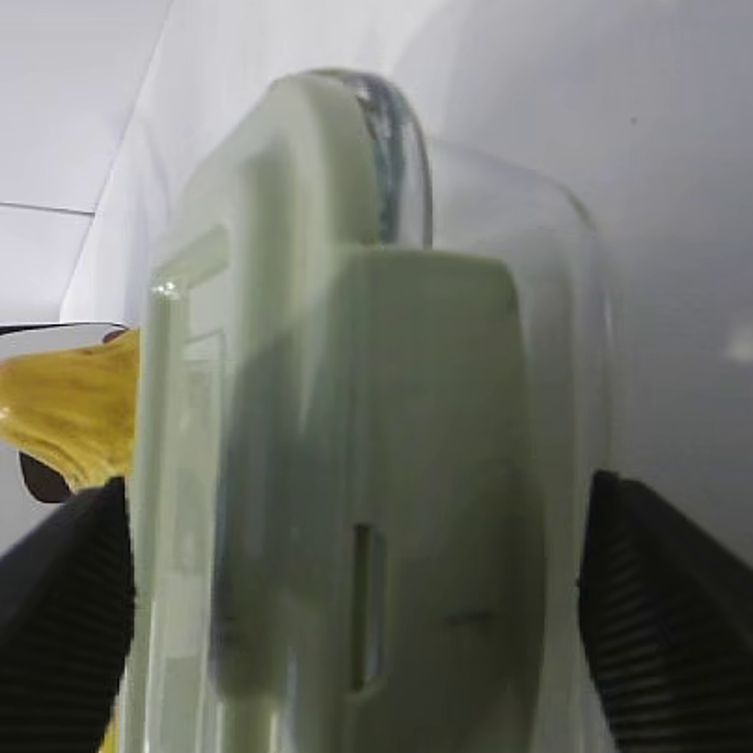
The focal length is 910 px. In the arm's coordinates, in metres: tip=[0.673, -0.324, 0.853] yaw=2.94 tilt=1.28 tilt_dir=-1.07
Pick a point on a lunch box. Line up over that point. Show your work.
Lunch box: at (358, 507)
Going straight down, the gripper lands at: (353, 535)
Offset right in the image: about 0.013 m
Offset up in the image: about 0.001 m
Image right, in the arm's axes = (cos(yaw), sin(yaw)) = (cos(2.94), sin(2.94)) = (-0.980, 0.200)
Image up, in the arm's axes = (-sin(yaw), cos(yaw)) = (-0.200, -0.980)
Move = offset right * image right + offset up * image up = 0.013 * (-0.980, 0.200) + 0.001 * (-0.200, -0.980) = (-0.013, 0.002) m
New position = tip + move = (0.673, -0.324) + (-0.013, 0.002) = (0.660, -0.322) m
Length of the move = sqrt((-0.013)^2 + 0.002^2) = 0.013 m
Already lined up (within 0.02 m)? 0.013 < 0.02, so yes
